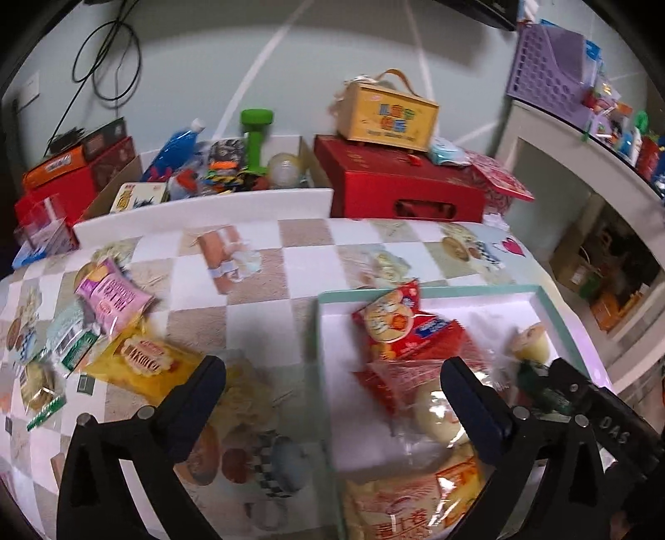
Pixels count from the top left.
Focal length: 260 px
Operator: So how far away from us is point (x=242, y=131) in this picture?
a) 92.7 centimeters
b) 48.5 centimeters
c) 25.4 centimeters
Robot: b)
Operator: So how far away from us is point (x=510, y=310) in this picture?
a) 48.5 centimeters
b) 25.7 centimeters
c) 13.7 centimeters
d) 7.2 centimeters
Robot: b)
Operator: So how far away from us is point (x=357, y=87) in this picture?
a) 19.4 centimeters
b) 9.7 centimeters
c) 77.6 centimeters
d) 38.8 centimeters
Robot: d)
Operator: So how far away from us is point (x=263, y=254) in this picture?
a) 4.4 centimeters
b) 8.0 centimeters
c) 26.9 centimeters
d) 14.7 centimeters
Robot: c)
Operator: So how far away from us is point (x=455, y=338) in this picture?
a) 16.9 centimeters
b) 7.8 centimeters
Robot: a)
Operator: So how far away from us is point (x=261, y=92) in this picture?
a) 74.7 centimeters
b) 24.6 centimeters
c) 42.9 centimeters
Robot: c)
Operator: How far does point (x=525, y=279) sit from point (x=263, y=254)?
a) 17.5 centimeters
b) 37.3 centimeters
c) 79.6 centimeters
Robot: b)
